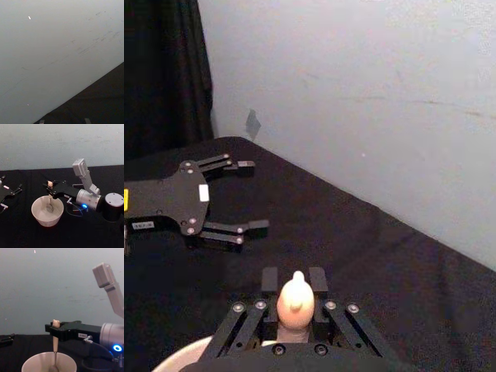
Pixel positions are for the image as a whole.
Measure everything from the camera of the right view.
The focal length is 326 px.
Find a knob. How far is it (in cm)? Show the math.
Position in the image: (296, 299)
Edge pixels: (279, 298), (314, 301)
Apparent span = √((314 − 279)² + (301 − 298)²) = 35 px
Actual span ≈ 1.4 cm
Depth = focal length × actual span / apparent span = 326 × 1.4 / 35 = 13.0 cm
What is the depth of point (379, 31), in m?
0.419
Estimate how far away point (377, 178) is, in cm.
49.6
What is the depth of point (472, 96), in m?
0.348
